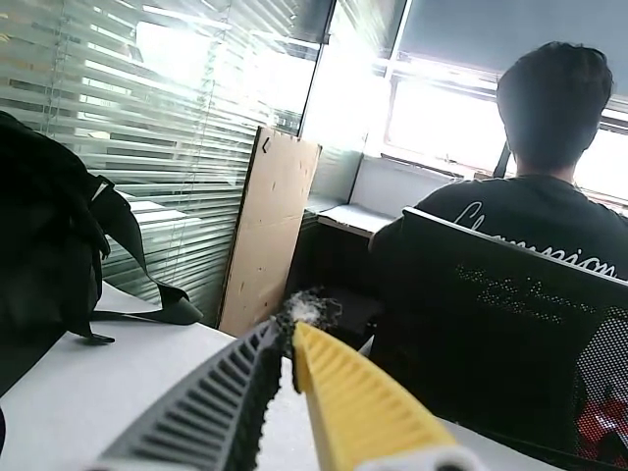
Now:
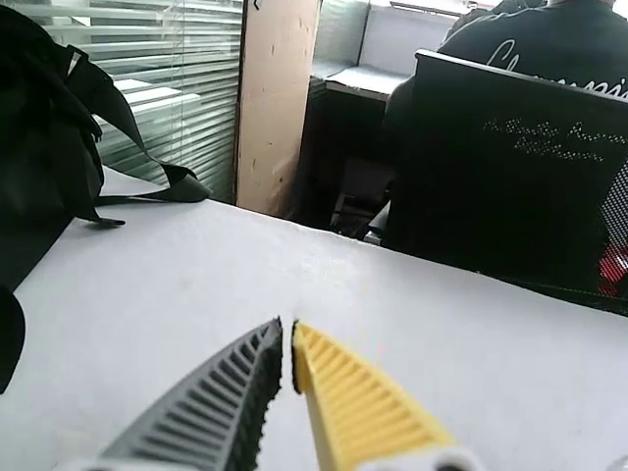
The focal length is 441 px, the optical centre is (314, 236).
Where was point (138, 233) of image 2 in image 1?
[126, 351]
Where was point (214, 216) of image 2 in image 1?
[201, 340]
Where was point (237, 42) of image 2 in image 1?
[243, 177]
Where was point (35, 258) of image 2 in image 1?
[23, 370]
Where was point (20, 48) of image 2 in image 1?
[55, 176]
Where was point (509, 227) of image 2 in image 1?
[484, 376]
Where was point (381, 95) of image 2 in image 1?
[367, 233]
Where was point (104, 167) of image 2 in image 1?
[103, 282]
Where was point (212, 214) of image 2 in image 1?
[199, 338]
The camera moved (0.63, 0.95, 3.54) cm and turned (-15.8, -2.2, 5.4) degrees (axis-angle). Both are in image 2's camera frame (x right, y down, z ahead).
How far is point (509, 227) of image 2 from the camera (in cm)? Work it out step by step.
Match in image 1: (484, 376)
Lens distortion: small
With the camera's turn undone = (484, 376) rotated by (15.8, 2.2, -5.4) degrees = (503, 235)
Parallax in y = 235 - 227 = 8 px, too small to triangulate
Estimated depth ≈ 58.5 cm
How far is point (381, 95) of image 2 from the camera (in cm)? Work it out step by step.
Match in image 1: (367, 233)
Lens distortion: small
With the camera's turn undone = (367, 233) rotated by (15.8, 2.2, -5.4) degrees = (381, 102)
Parallax in y = 102 - 95 = 7 px, too small to triangulate
Estimated depth ≈ 154.9 cm
